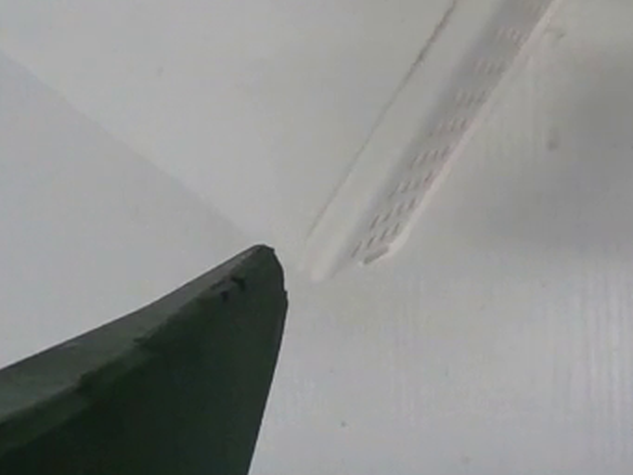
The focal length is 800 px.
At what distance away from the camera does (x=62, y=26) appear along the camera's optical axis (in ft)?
1.115

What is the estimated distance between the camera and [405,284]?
0.398 meters

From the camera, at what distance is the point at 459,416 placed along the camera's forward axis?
40.2 cm

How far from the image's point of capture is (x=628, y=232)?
35.0 cm

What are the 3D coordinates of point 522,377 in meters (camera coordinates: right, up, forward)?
(0.100, -0.068, 0.385)

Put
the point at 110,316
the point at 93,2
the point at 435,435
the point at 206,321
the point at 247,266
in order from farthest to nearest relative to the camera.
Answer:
the point at 110,316, the point at 435,435, the point at 93,2, the point at 247,266, the point at 206,321

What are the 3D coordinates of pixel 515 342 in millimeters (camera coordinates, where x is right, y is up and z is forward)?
(96, -51, 383)

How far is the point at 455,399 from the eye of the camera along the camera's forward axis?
401 millimetres

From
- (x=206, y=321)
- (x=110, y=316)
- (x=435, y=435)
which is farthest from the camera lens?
(x=110, y=316)

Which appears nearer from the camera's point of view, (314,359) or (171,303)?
(171,303)

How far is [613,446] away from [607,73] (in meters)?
0.179

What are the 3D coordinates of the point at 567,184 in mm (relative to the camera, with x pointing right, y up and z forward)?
(115, 24, 356)

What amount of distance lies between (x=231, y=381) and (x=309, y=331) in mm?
298

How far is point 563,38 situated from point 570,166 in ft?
0.193

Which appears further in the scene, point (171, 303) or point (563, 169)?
point (563, 169)

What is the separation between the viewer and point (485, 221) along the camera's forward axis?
0.375 metres

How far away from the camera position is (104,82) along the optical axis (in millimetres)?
337

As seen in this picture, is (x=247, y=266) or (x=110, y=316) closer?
(x=247, y=266)

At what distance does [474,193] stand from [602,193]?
0.198 feet

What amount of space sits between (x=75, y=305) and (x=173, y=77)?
0.638 feet

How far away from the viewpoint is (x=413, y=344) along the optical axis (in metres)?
0.404

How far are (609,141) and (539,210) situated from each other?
0.151ft

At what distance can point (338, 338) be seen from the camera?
419mm
